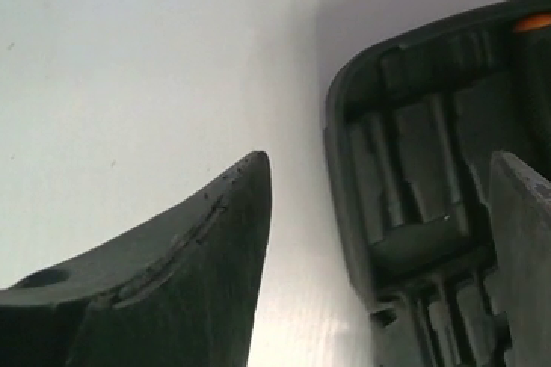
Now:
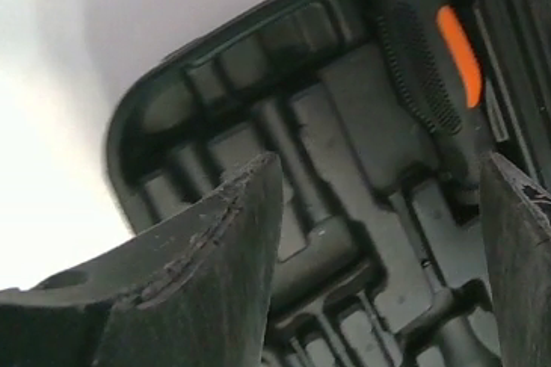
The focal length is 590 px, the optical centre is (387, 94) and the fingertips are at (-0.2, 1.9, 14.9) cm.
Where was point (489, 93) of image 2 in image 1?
out of view
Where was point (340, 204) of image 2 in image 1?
[474, 187]
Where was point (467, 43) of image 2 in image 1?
out of view
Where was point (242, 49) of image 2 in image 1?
[416, 55]
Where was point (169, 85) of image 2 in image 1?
[365, 70]
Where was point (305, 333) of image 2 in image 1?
[429, 293]
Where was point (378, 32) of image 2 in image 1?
[513, 63]
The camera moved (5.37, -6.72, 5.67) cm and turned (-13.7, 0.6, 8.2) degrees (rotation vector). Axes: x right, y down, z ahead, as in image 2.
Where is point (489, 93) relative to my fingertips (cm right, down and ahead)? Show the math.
In image 1: out of view, so can't triangulate
Depth: about 23.0 cm
Right of the camera = (x - centre x) * depth / focal length = (489 - 387) * 23.0 / 590 = 4.0 cm
Down from the camera = (y - centre y) * depth / focal length = (93 - 94) * 23.0 / 590 = 0.0 cm
Offset = (right, down, depth) - fingertips = (4.0, 0.0, 23.0) - (-0.2, 1.9, 14.9) = (4.2, -1.9, 8.1) cm
Would closing now pinch that exact spot? no
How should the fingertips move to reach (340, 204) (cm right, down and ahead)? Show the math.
In image 1: (474, 187)
Lens distortion: small
Without the rotation = (474, 187) rotated by (13.7, -0.6, -8.2) degrees = (469, 33)
Shift in y = 33 - 204 = -171 px
Pixels from centre = 33 - 94 = -61 px
Depth = (focal length * move down - pixels from centre * move ahead) / shift = (590 * (-6.72) - (-61) * 5.67) / (-171) = (-3964.8 - (-345.87)) / (-171) = -3618.93 / (-171) = 21.2 cm
Right of the camera = (x - centre x) * depth / focal length = (340 - 387) * 21.2 / 590 = -1.7 cm
Down from the camera = (y - centre y) * depth / focal length = (204 - 94) * 21.2 / 590 = 4.0 cm
Offset = (right, down, depth) - fingertips = (-1.7, 4.0, 21.2) - (-0.2, 1.9, 14.9) = (-1.5, 2.1, 6.3) cm
Would closing now pinch that exact spot? no
